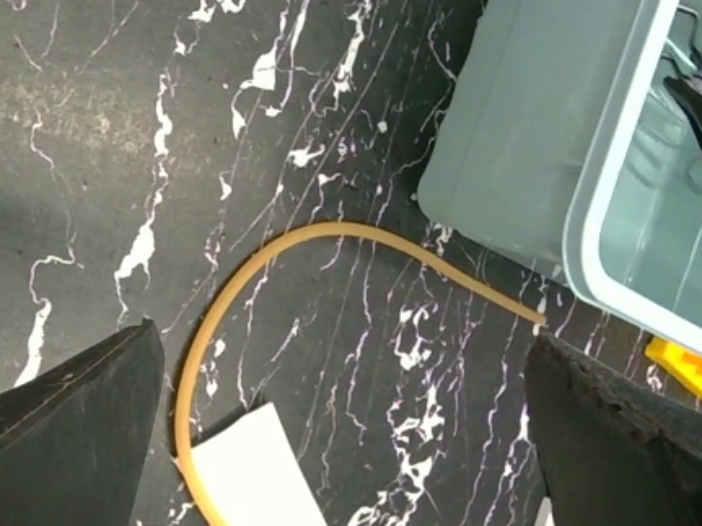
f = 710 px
1. If the camera turned away from the white tag at 243,458 by mistake, from which edge of the view would the white tag at 243,458 leave, right or left?
Left
2. If you covered the half of the photo that does show the part of the teal bin at 565,173, which half would stay visible, right or left?
Left
3. If this photo were rotated 90 degrees clockwise, would the white tag at 243,458 end up nearer the top or bottom?
Top
